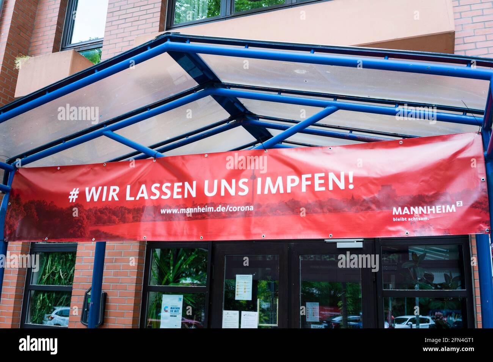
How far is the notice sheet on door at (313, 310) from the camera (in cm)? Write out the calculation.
Opposite edges: (312, 302), (312, 322)
True size ≈ 25.5 cm
Size in pixels = 322 - 302 = 20 px
Focal length ≈ 440 px
Distance from the camera = focal length × true size / size in pixels = 440 × 25.5 / 20 = 561.0 cm
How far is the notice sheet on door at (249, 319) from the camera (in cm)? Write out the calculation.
Opposite edges: (240, 319), (258, 319)
True size ≈ 23.5 cm
Size in pixels = 258 - 240 = 18 px
Distance from the camera = focal length × true size / size in pixels = 440 × 23.5 / 18 = 574.4 cm
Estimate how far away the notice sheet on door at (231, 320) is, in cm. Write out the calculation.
Opposite edges: (230, 310), (230, 328)
True size ≈ 23.9 cm
Size in pixels = 328 - 310 = 18 px
Distance from the camera = focal length × true size / size in pixels = 440 × 23.9 / 18 = 584.2 cm
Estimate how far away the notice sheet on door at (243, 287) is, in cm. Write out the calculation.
Opposite edges: (244, 274), (243, 300)
True size ≈ 35.0 cm
Size in pixels = √((244 - 243)² + (300 - 274)²) = 26 px
Distance from the camera = focal length × true size / size in pixels = 440 × 35.0 / 26 = 592.3 cm
